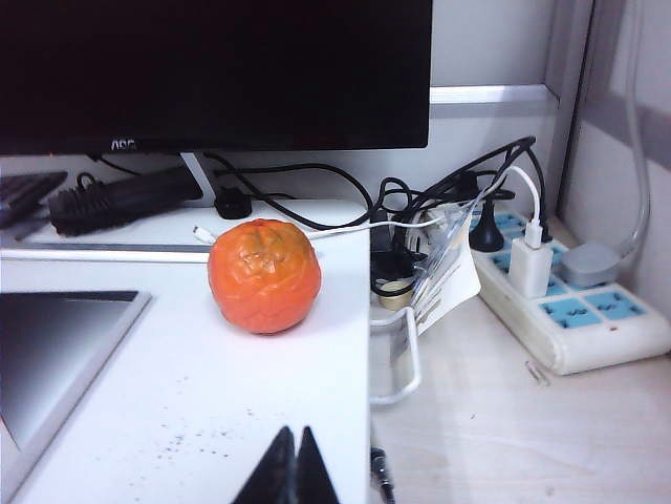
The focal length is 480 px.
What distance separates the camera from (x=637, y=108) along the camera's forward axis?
1.409ft

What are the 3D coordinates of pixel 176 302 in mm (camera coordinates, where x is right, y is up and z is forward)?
(-125, -40, 362)

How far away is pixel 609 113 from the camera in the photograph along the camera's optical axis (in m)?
0.482

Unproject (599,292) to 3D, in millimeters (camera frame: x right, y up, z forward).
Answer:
(211, -34, 392)

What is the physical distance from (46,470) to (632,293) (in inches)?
17.91

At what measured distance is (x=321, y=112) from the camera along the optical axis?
1.346 ft

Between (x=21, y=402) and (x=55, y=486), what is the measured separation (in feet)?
0.235

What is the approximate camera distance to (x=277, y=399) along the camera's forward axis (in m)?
0.268

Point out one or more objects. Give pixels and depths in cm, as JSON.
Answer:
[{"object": "orange", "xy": [263, 275], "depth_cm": 28.9}, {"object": "white power strip", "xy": [556, 305], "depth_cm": 38.0}]

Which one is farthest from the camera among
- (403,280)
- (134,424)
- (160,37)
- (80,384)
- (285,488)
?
(403,280)

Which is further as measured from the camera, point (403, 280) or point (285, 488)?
point (403, 280)

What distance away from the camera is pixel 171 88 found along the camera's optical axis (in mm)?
412

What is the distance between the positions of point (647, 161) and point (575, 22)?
0.638 feet

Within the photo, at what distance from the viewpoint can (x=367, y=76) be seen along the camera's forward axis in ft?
1.288

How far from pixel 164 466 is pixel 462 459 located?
174mm

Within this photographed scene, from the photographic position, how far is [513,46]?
0.560 m

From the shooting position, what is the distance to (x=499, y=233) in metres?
0.479

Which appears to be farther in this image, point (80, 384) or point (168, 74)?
point (168, 74)
